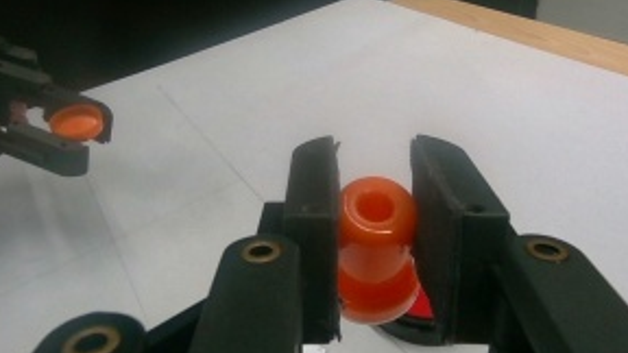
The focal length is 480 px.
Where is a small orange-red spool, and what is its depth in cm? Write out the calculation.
Position in the image: (376, 275)
Endpoints: (379, 177), (379, 323)
Size in the image = 323 - 177 = 146 px
True size ~ 3.1 cm
Depth = focal length * true size / size in the image = 480 * 3.1 / 146 = 10.2 cm
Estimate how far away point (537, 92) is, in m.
0.38
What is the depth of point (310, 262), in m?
0.08
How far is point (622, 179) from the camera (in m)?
0.29
